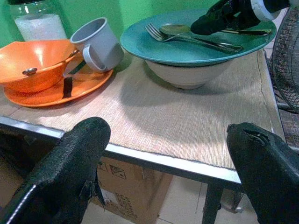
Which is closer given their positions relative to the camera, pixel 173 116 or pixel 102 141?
pixel 102 141

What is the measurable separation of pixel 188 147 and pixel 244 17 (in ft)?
0.543

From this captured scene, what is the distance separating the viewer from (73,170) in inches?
2.47

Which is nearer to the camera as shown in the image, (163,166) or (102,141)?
(102,141)

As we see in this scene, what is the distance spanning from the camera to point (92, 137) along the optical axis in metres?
0.079

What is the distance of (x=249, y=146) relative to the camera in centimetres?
7.7

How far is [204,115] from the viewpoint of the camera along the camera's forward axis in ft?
0.845

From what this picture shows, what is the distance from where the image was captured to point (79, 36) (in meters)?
0.348

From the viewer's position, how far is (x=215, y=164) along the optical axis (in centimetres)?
19.9

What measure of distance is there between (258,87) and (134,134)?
0.207 metres

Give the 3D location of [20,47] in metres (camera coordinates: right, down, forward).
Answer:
(-0.263, -0.132, 0.376)

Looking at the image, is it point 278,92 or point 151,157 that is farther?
point 278,92

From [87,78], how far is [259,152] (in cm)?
33.9

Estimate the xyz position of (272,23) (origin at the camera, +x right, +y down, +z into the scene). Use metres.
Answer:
(0.151, -0.111, 0.232)

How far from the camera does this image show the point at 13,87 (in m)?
0.290

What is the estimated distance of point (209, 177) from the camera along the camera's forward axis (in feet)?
0.626

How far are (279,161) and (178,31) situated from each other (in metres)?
0.304
